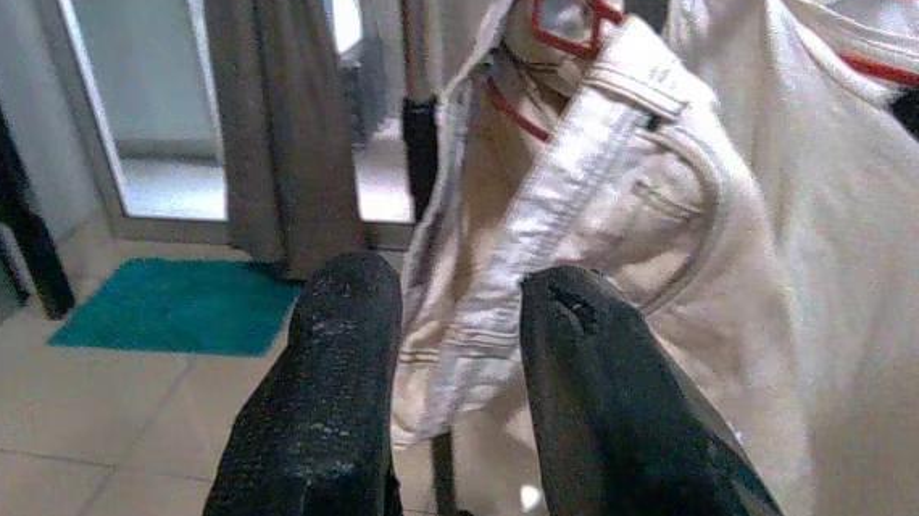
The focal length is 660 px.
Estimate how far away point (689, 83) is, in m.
0.34
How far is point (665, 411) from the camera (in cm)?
6.5
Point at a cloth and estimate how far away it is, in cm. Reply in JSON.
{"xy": [637, 194], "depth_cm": 35.0}
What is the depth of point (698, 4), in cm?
47.0
